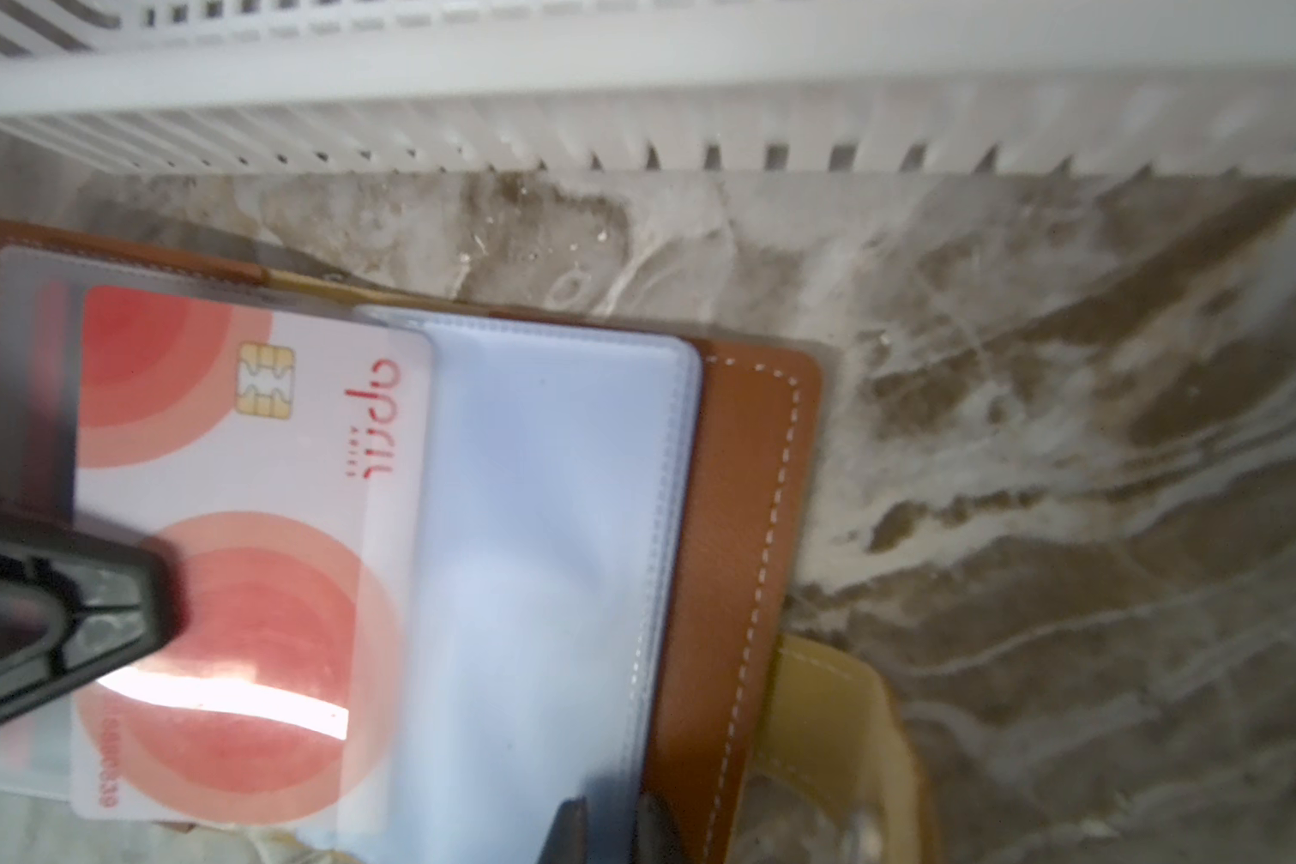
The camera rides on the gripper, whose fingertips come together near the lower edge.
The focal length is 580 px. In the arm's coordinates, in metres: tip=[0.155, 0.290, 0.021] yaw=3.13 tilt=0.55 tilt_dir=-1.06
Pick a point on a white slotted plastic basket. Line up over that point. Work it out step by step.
White slotted plastic basket: at (147, 81)
Going straight down, the gripper lands at: (606, 830)
Error right in the image ≈ -0.047 m
Error up in the image ≈ 0.099 m
Image right, in the arm's axes = (cos(yaw), sin(yaw)) = (cos(3.13), sin(3.13)) = (-1.000, 0.012)
Image up, in the arm's axes = (-sin(yaw), cos(yaw)) = (-0.012, -1.000)
Move = error right · image right + error up · image up = -0.047 · (-1.000, 0.012) + 0.099 · (-0.012, -1.000) = (0.046, -0.100) m
Target = tip + move = (0.155, 0.290) + (0.046, -0.100) = (0.201, 0.190) m
Length of the move = √(0.046² + (-0.100)²) = 0.110 m
Lined up already (within 0.02 m)? 0.110 ≥ 0.02, so no
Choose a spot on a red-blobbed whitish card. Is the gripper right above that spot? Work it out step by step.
Red-blobbed whitish card: at (250, 420)
Going straight down, the gripper lands at: (606, 830)
Error right in the image ≈ -0.056 m
Error up in the image ≈ 0.063 m
Image right, in the arm's axes = (cos(yaw), sin(yaw)) = (cos(3.13), sin(3.13)) = (-1.000, 0.012)
Image up, in the arm's axes = (-sin(yaw), cos(yaw)) = (-0.012, -1.000)
Move = error right · image right + error up · image up = -0.056 · (-1.000, 0.012) + 0.063 · (-0.012, -1.000) = (0.055, -0.064) m
Target = tip + move = (0.155, 0.290) + (0.055, -0.064) = (0.210, 0.226) m
Length of the move = √(0.055² + (-0.064)²) = 0.084 m
Lined up (within 0.02 m)? 0.084 ≥ 0.02, so no
